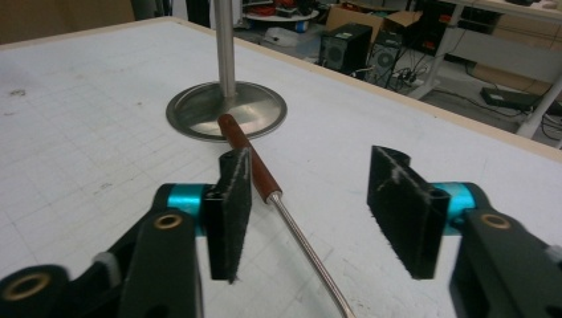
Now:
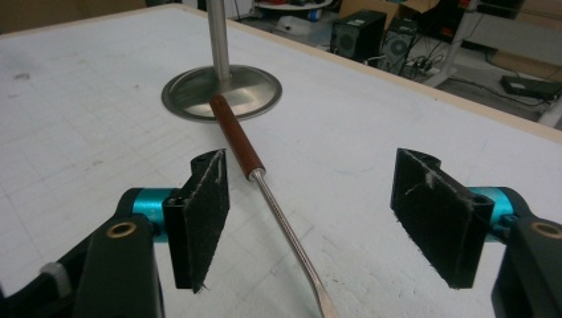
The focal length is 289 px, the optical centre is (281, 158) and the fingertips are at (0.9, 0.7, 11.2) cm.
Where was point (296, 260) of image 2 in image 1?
[320, 282]
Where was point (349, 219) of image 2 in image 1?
[366, 240]
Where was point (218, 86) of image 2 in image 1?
[223, 104]
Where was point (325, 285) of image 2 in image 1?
[351, 309]
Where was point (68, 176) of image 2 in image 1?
[76, 201]
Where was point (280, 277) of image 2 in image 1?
[305, 303]
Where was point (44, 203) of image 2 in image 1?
[53, 230]
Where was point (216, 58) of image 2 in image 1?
[223, 75]
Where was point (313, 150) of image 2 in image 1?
[324, 170]
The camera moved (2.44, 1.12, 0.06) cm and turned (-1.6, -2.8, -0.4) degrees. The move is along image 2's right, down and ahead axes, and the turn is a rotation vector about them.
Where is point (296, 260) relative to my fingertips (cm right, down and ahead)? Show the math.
In image 1: (320, 282)
Lens distortion: small
Without the rotation = (320, 282) rotated by (1.6, 2.8, 0.4) degrees = (333, 274)
Parallax in x = 333 - 296 = 37 px
Pixels from centre = 333 - 281 = 52 px
Depth = (focal length × move right - pixels from centre × move ahead) / parallax = (289 × 2.44 - 52 × 0.06) / 37 = (705.16 - 3.12) / 37 = 702.04 / 37 = 19.0 cm
Right of the camera = (x - centre x) × depth / focal length = (296 - 281) × 19.0 / 289 = 1.0 cm
Down from the camera = (y - centre y) × depth / focal length = (260 - 158) × 19.0 / 289 = 6.7 cm
From the fingertips = (right, down, depth) - fingertips = (1.0, 6.7, 19.0) - (0.9, 0.7, 11.2) = (0.1, 6.0, 7.8) cm
Between the fingers? no
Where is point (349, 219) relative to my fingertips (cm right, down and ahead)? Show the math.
In image 1: (366, 240)
Lens distortion: small
Without the rotation = (366, 240) rotated by (1.6, 2.8, 0.4) degrees = (380, 233)
Parallax in x = 380 - 349 = 31 px
Pixels from centre = 380 - 281 = 99 px
Depth = (focal length × move right - pixels from centre × move ahead) / parallax = (289 × 2.44 - 99 × 0.06) / 31 = (705.16 - 5.94) / 31 = 699.22 / 31 = 22.6 cm
Right of the camera = (x - centre x) × depth / focal length = (349 - 281) × 22.6 / 289 = 5.3 cm
Down from the camera = (y - centre y) × depth / focal length = (219 - 158) × 22.6 / 289 = 4.8 cm
From the fingertips = (right, down, depth) - fingertips = (5.3, 4.8, 22.6) - (0.9, 0.7, 11.2) = (4.4, 4.1, 11.4) cm
Between the fingers? no
